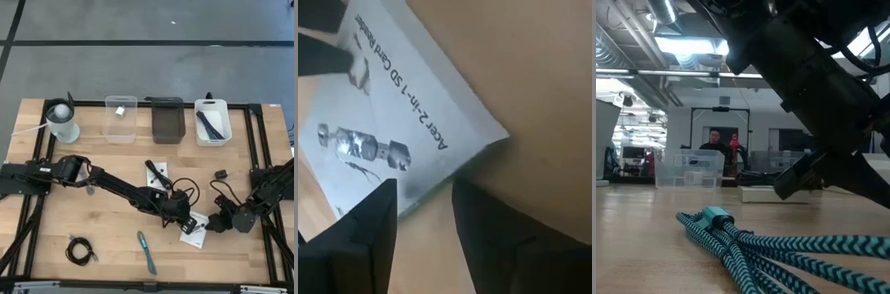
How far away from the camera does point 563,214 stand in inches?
3.26

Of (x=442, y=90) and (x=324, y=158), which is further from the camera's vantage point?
(x=324, y=158)

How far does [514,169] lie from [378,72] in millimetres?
65

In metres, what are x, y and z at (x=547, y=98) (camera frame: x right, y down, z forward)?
(0.028, -0.014, 0.079)

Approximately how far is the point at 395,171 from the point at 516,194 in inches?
1.96

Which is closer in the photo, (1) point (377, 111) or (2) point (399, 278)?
(1) point (377, 111)

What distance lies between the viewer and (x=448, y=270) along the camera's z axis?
11.7 cm

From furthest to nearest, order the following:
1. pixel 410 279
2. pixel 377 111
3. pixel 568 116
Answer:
pixel 410 279
pixel 377 111
pixel 568 116

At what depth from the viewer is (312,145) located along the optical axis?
157 mm

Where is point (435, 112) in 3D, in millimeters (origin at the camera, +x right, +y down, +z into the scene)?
(-4, -12, 94)

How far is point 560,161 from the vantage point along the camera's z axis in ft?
0.264

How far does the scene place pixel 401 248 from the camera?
136mm

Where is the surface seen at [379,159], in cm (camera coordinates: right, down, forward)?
(-3.0, 0.6, 11.8)

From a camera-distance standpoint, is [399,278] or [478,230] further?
[399,278]

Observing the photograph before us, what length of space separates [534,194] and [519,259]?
1.07 inches

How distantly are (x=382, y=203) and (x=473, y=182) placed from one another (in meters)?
0.038

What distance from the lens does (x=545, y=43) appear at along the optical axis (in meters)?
0.076

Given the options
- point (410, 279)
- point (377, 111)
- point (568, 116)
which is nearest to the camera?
point (568, 116)

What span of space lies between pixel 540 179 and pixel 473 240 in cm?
2.9

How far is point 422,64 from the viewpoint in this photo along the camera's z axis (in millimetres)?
94

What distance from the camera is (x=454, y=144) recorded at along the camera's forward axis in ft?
0.301

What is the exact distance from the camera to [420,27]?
99 mm

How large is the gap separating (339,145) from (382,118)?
42 mm
